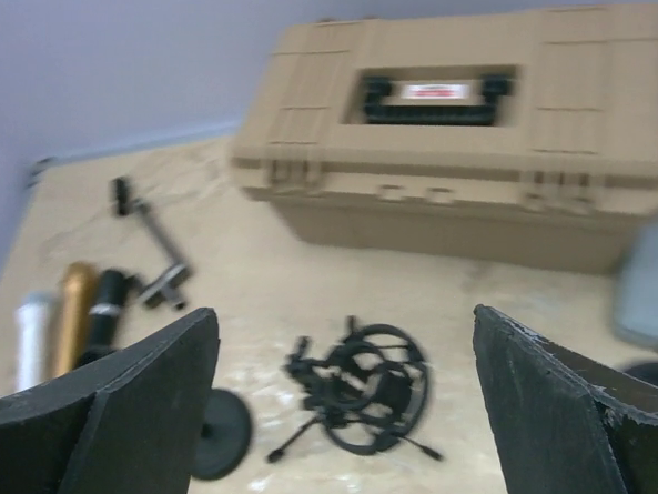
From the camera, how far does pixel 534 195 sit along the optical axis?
41.9 cm

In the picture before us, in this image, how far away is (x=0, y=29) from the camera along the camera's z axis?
2.453 ft

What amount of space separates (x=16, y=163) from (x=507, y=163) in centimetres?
98.0

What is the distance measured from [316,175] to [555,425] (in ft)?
1.38

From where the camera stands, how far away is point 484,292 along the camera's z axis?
23.05 inches

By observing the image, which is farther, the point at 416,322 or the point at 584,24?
the point at 416,322

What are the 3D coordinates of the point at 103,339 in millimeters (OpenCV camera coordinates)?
(-322, 132, 697)

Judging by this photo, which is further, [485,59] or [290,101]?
[290,101]

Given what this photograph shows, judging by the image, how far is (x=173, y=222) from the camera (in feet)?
2.62

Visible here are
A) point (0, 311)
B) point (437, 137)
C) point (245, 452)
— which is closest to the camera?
point (437, 137)

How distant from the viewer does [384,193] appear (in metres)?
0.48

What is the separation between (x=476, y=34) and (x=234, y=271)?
1.458 feet

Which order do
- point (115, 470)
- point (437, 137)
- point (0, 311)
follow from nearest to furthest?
1. point (115, 470)
2. point (437, 137)
3. point (0, 311)

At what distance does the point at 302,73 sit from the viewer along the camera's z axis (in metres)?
0.55

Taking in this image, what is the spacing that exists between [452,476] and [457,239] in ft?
0.86

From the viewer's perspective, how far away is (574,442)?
8.1 centimetres

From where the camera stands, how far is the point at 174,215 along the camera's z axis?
0.80 m

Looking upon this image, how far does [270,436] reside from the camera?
579 millimetres

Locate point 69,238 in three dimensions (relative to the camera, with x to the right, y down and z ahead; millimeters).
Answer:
(-452, -15, 853)

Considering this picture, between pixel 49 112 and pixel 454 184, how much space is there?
787 mm

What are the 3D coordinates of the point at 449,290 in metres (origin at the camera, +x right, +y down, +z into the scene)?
(0.153, 0.055, 0.600)

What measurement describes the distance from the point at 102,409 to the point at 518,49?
19.69 inches

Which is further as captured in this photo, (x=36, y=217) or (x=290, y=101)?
(x=36, y=217)
